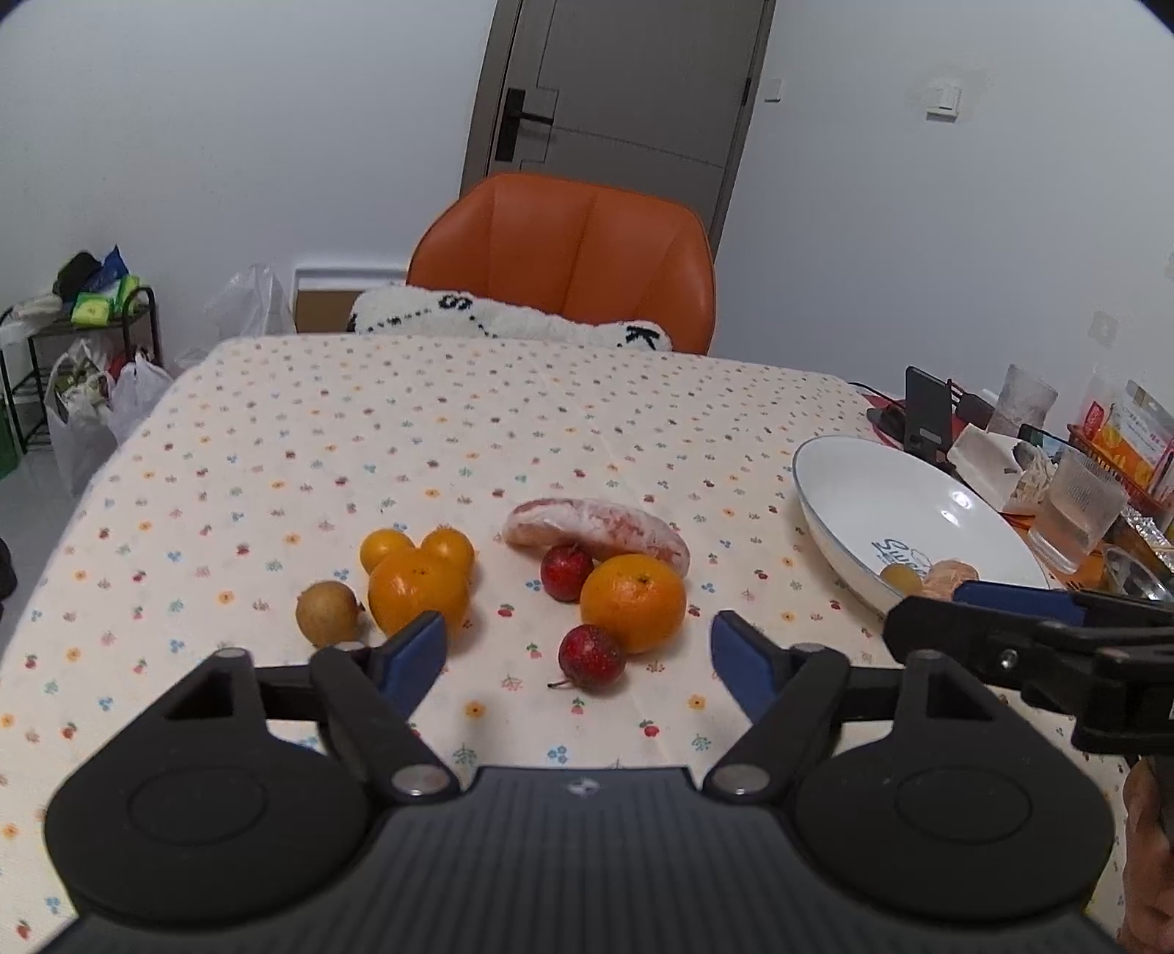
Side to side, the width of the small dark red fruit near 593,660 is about 2.6cm.
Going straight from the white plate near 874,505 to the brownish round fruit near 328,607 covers 35.5cm.
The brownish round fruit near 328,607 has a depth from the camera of 18.6cm.
